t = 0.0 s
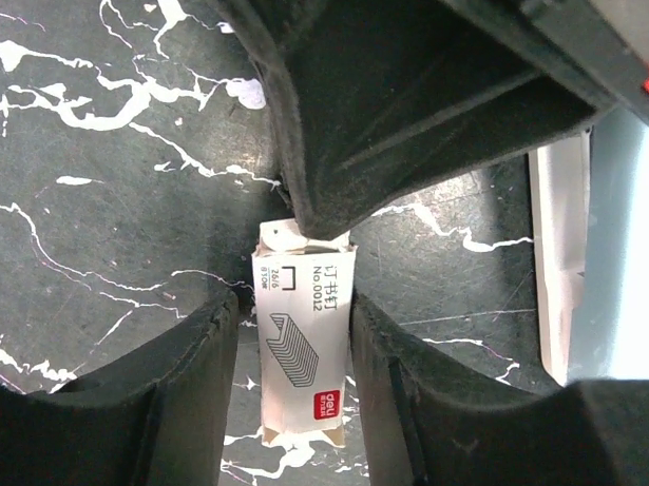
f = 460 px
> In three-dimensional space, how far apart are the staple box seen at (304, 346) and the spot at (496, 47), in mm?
about 90 mm
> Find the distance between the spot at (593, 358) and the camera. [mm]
about 129 mm
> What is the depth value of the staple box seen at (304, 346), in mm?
about 132 mm
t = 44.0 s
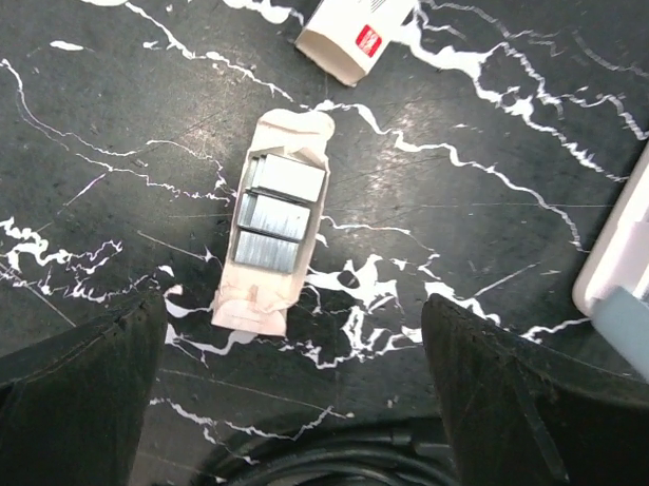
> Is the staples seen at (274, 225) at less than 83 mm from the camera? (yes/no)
no
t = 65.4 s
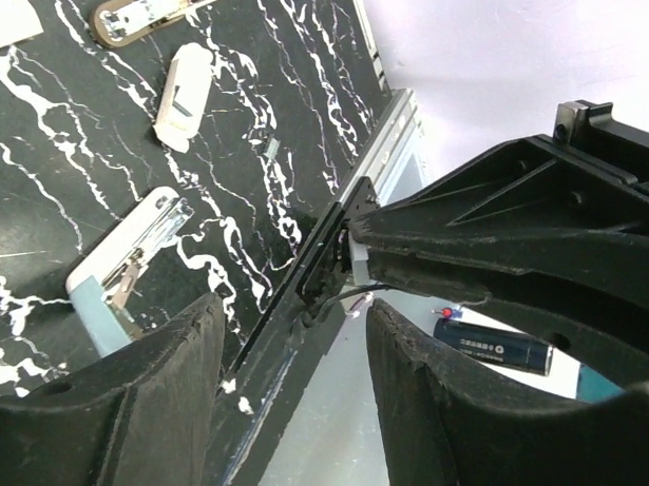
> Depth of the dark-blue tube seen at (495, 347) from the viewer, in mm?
about 852 mm
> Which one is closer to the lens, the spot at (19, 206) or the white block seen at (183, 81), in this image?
the spot at (19, 206)
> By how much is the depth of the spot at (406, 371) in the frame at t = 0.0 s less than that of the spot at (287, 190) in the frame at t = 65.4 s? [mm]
397 mm
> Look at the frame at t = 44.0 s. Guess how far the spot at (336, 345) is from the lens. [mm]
about 188 mm
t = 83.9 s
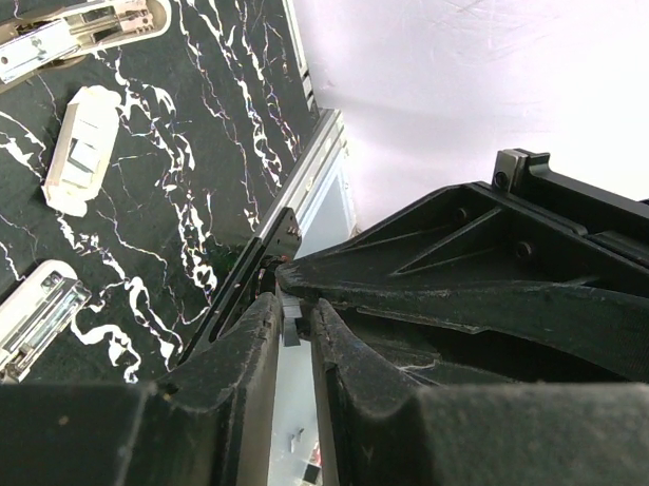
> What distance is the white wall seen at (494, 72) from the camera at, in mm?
about 551 mm
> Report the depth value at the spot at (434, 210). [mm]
about 176 mm
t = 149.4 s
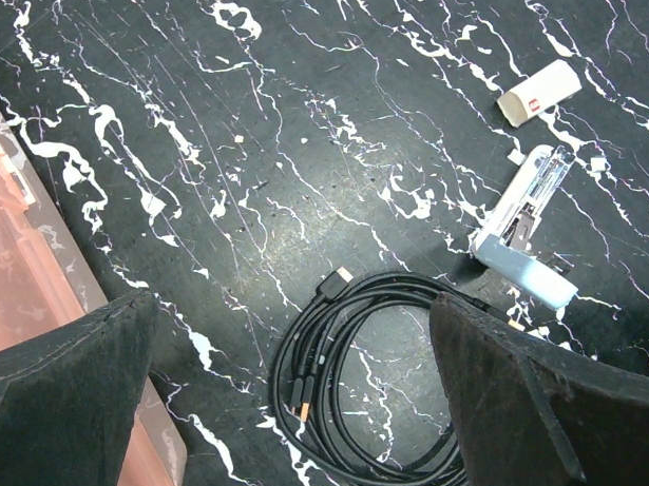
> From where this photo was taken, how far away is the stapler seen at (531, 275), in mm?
about 237 mm
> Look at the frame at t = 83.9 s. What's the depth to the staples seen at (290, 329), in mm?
about 151 mm
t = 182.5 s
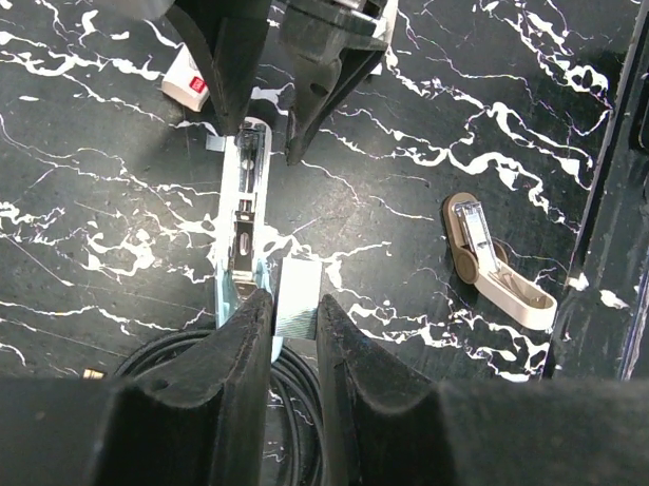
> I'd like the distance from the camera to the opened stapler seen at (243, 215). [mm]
about 297 mm
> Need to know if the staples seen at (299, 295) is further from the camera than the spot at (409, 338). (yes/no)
no
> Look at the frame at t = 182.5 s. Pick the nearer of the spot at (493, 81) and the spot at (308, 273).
the spot at (308, 273)
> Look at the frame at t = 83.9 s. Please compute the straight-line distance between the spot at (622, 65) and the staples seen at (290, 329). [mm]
about 529 mm
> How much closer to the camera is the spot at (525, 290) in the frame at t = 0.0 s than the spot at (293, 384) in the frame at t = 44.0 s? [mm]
29 mm
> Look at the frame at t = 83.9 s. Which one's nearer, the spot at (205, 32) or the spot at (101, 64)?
the spot at (101, 64)
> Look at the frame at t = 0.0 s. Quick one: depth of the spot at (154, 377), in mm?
about 76 mm
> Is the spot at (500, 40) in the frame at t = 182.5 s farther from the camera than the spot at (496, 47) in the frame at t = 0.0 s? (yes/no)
yes
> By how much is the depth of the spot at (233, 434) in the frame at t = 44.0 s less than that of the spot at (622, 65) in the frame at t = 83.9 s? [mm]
320 mm
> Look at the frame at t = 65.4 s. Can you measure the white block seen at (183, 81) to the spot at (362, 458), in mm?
about 602 mm
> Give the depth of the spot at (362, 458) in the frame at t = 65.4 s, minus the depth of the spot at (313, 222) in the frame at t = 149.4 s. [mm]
361 mm
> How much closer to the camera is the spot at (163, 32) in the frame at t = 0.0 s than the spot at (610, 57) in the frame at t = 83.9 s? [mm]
370 mm
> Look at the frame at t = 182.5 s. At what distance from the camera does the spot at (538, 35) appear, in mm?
about 380 mm
